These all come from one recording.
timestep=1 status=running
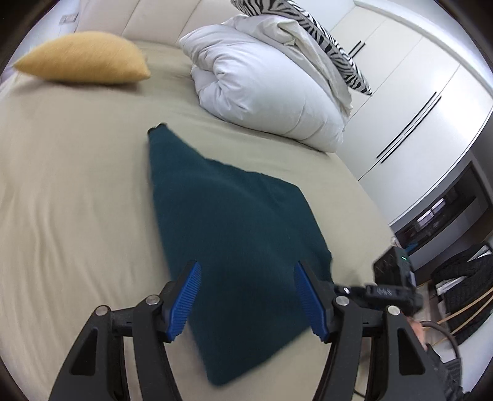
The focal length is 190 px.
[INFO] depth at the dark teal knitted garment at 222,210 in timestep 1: 20.3 centimeters
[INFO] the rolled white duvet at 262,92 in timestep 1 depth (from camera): 38.7 centimeters
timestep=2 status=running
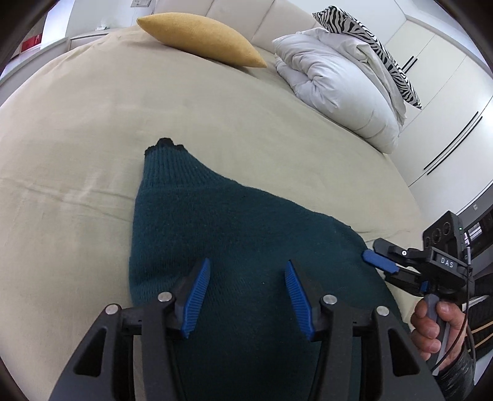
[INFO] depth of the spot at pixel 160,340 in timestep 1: 5.4 centimeters
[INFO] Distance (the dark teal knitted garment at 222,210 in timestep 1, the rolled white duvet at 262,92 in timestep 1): 34.2 centimeters
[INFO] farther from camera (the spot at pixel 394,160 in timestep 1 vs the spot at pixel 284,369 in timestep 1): the spot at pixel 394,160 in timestep 1
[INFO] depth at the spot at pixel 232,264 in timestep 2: 12.7 centimeters
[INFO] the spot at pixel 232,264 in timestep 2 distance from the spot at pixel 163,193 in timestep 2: 7.0 centimeters
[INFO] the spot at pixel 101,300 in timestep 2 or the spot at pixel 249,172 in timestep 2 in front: the spot at pixel 101,300 in timestep 2
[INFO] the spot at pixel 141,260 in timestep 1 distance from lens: 16.3 centimeters
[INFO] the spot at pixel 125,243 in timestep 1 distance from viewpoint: 16.2 centimeters
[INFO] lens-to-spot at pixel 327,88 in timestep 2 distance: 48.2 centimeters
